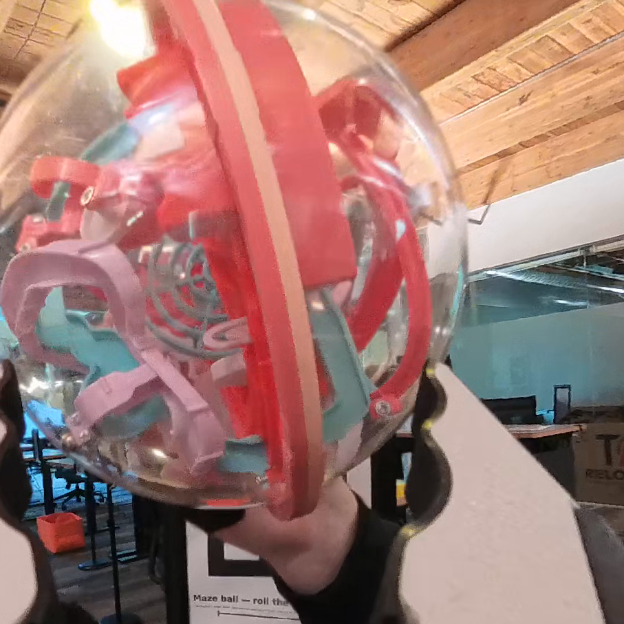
Question: What's the range from the camera to the point at (177,192)?
Answer: 0.112 m.

Question: distance camera the point at (378,155)
Answer: 0.130 m.

Question: What's the depth of the point at (80,420) in this frame?
Answer: 0.118 m.

Question: What's the z-distance of the point at (15,349) from the camera?
Answer: 0.121 m.

Question: 0.05 m: is the point at (29,342) farther than that from the camera? (Y/N)
Answer: Y.

Question: how about the point at (197,61), is it farther than 0.064 m from the camera
(Y/N)
Answer: Y.

Question: What is the distance between the camera and the point at (339,255)?
Answer: 0.111 m.

Question: Measure the straight-line distance from the point at (15,349) to the point at (29,342).
Answer: 0.006 m.

